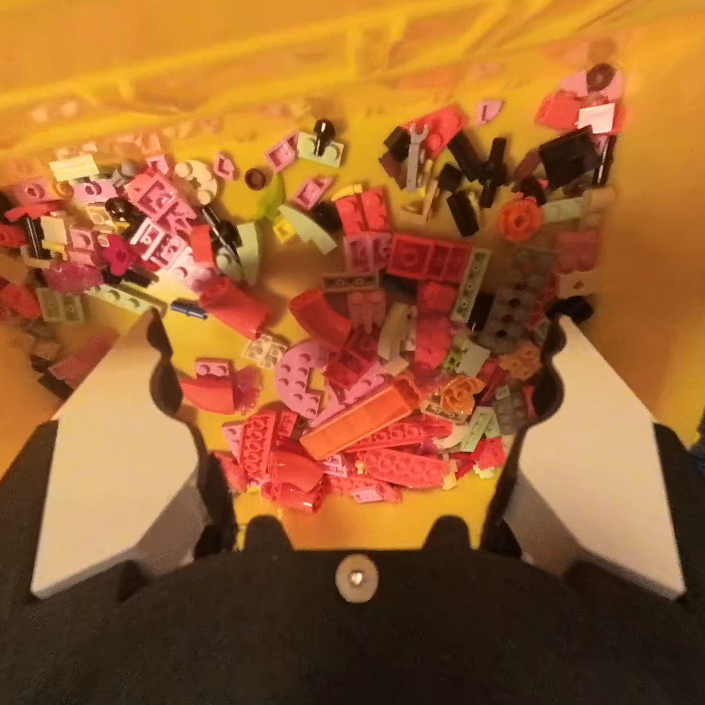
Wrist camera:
the yellow bin located at (257,23) distance to camera - 1.9 in
camera-to-surface at (675,110) distance - 3.9 in
distance from camera to the surface at (594,402) - 3.3 in
the surface at (356,58) depth (from camera) - 2.6 in
the surface at (584,28) camera depth - 2.8 in
the surface at (350,58) range from camera - 2.6 in
range to the surface at (648,516) - 2.4 in
the surface at (359,502) camera range - 8.1 in
